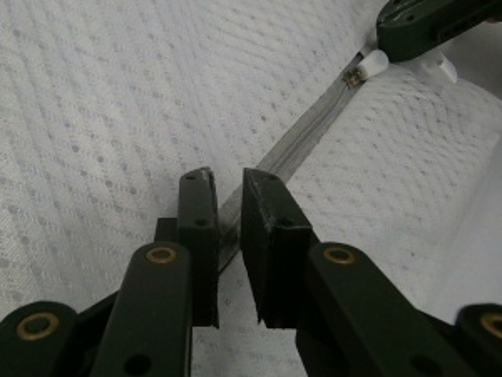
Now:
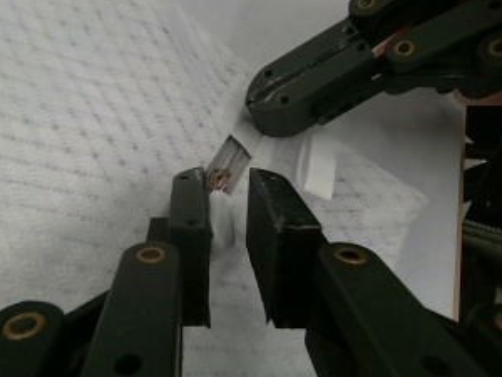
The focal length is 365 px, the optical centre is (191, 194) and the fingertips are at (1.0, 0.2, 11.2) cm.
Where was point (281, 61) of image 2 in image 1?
out of view
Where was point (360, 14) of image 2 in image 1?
out of view
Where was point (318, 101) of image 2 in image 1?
[439, 20]
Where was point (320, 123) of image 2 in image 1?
[438, 43]
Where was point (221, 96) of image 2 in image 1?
[354, 23]
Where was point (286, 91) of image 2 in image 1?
[412, 12]
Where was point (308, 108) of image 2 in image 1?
[429, 28]
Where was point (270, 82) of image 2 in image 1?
[398, 7]
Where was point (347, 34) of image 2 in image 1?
out of view
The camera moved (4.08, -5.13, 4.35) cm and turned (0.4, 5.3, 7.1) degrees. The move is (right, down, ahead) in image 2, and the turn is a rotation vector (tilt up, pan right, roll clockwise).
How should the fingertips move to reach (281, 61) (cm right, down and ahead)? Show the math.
Same point in image 1: out of view, so can't triangulate
Depth ≈ 12.4 cm
Right of the camera = (x - centre x) × depth / focal length = (281 - 191) × 12.4 / 365 = 3.1 cm
Down from the camera = (y - centre y) × depth / focal length = (61 - 194) × 12.4 / 365 = -4.5 cm
Offset = (right, down, depth) - fingertips = (3.1, -4.5, 12.4) - (1.0, 0.2, 11.2) = (2.1, -4.7, 1.2) cm
Would the fingertips close on that exact spot? no
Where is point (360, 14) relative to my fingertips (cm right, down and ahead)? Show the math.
Same point in image 1: out of view, so can't triangulate
Depth ≈ 11.9 cm
Right of the camera = (x - centre x) × depth / focal length = (360 - 191) × 11.9 / 365 = 5.5 cm
Down from the camera = (y - centre y) × depth / focal length = (14 - 194) × 11.9 / 365 = -5.9 cm
Offset = (right, down, depth) - fingertips = (5.5, -5.9, 11.9) - (1.0, 0.2, 11.2) = (4.5, -6.1, 0.7) cm
Would the fingertips close on that exact spot? no
